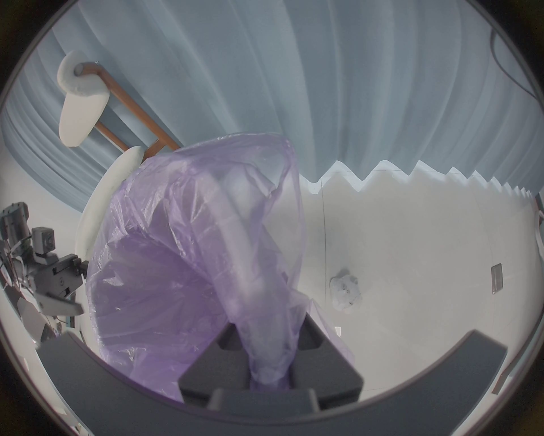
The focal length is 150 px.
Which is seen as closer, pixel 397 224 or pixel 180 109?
pixel 180 109

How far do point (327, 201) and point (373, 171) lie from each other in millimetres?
252

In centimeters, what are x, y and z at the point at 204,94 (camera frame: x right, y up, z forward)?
(-18.8, 34.6, 31.0)

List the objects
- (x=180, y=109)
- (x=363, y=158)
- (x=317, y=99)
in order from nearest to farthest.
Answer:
(x=317, y=99) < (x=180, y=109) < (x=363, y=158)

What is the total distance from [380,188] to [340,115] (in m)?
0.314

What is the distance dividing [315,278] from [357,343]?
24.8 centimetres

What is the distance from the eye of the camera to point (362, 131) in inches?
13.77

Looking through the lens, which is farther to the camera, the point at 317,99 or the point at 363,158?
the point at 363,158

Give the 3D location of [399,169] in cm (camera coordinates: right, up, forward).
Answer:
(54.0, 20.5, 47.6)

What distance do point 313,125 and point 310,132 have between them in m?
0.022

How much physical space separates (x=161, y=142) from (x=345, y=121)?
1.889 feet

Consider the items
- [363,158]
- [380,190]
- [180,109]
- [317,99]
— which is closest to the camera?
[317,99]

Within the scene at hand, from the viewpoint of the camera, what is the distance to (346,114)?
36.4 cm

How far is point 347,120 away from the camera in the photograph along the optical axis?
37.7 centimetres

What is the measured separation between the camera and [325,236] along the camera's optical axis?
0.484 m

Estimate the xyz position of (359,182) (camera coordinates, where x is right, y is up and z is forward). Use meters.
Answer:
(0.353, 0.145, 0.526)

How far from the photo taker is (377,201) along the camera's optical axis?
471mm

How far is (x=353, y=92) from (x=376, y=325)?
2.168 feet

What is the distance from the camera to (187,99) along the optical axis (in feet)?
1.075

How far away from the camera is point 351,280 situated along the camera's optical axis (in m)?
0.338

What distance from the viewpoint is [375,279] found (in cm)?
37.7

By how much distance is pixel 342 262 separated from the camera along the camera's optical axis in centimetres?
43.2

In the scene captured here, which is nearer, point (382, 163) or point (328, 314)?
point (328, 314)
